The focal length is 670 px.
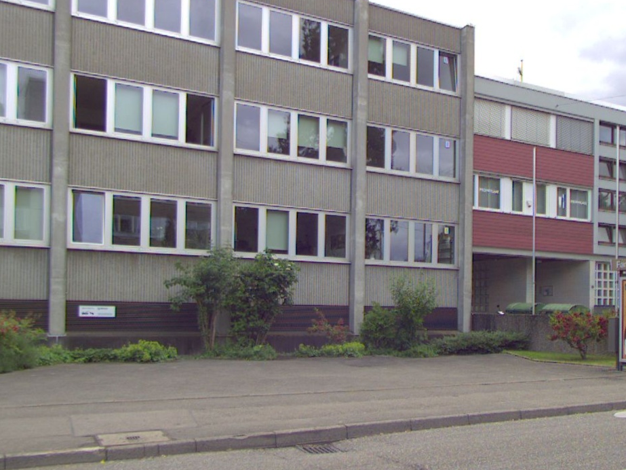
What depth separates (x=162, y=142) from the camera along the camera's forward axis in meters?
21.2

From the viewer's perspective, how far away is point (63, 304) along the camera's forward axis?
63.7 feet

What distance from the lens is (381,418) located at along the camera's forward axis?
890 centimetres

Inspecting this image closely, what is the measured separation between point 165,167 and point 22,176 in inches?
159

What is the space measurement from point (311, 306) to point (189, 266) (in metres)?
4.47

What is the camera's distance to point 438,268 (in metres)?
25.4

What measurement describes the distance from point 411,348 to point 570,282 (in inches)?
522

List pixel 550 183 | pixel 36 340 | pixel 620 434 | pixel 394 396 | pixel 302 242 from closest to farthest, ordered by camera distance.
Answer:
pixel 620 434
pixel 394 396
pixel 36 340
pixel 302 242
pixel 550 183

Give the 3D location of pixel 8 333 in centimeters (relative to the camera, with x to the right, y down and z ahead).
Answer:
(-634, 199, 1413)

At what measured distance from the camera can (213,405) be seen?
30.7ft

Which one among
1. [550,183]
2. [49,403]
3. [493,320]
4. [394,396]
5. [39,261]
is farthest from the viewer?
[550,183]

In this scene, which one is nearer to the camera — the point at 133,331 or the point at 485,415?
the point at 485,415

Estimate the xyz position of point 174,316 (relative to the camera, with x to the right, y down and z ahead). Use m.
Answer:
(-4.27, 2.46, 20.84)

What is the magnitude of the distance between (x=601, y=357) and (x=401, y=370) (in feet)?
21.4

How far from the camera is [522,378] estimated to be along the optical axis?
12.3m

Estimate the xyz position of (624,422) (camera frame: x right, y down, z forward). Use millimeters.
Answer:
(4419, 2532, 9070)

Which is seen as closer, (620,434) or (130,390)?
(620,434)

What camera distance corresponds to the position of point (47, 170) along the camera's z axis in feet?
63.9

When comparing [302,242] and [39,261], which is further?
[302,242]

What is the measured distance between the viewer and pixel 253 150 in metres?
22.5

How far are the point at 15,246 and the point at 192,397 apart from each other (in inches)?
455

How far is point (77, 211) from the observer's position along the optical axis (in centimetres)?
2415

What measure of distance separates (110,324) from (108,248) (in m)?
2.14
